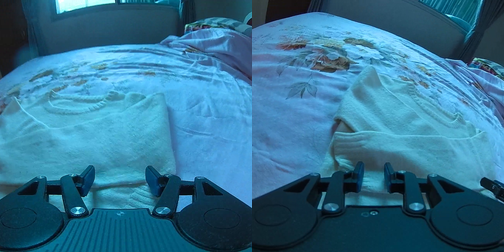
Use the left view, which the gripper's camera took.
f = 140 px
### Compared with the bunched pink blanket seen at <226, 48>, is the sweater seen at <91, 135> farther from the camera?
nope

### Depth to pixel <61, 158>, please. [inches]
7.0 inches

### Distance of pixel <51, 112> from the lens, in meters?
0.275 meters

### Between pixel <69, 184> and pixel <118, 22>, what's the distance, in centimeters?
183.4 centimeters

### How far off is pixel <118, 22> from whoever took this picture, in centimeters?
140.5 centimeters

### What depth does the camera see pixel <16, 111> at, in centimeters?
28.7 centimeters

